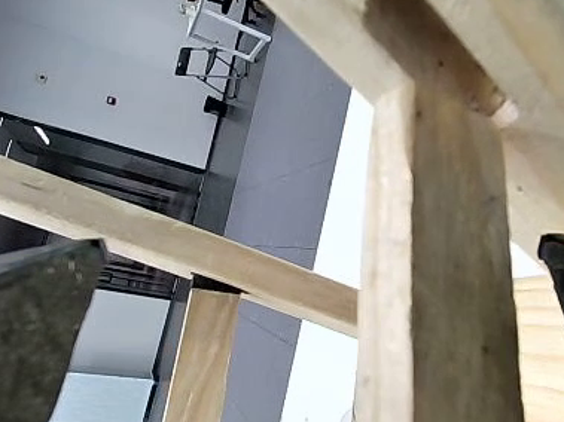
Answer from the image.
Could you tell me how far apart the wooden bar @ <432, 357> and the point at <357, 11> really are, in inches?
Answer:
~2.1 inches
What's the camera's distance to the wooden bar @ <432, 357>, in inches?
Answer:
~2.4 inches
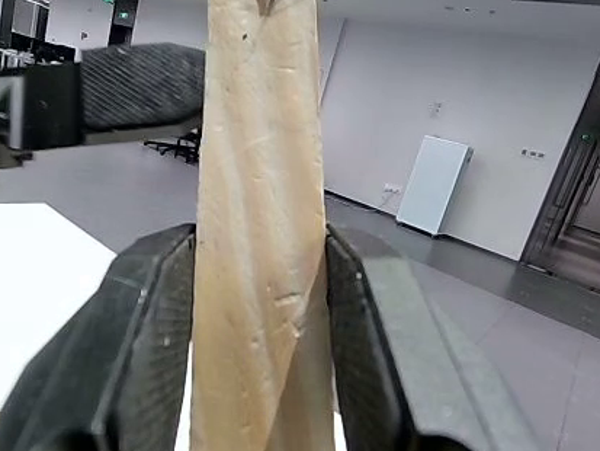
Could you tell me how far apart the crossbar @ <266, 242> and the point at <151, 425> really are, in inches?
Answer:
~1.6 inches
What's the camera's distance to the crossbar @ <266, 242>, in inches?
Answer:
~3.6 inches
